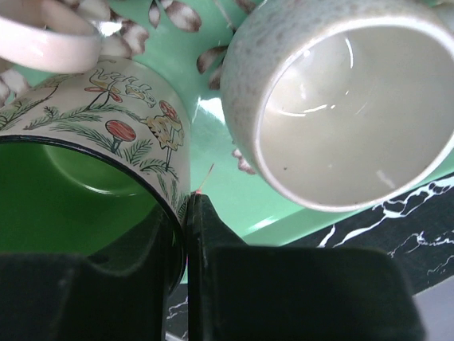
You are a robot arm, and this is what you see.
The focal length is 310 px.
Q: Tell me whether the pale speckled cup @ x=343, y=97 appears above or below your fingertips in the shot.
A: Above.
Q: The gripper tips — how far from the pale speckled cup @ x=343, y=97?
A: 11.6 centimetres.
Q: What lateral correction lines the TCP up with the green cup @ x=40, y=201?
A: Left by 8.2 centimetres.
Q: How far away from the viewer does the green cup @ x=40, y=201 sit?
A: 17.6 centimetres.
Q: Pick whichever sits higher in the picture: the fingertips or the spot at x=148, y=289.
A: The fingertips.
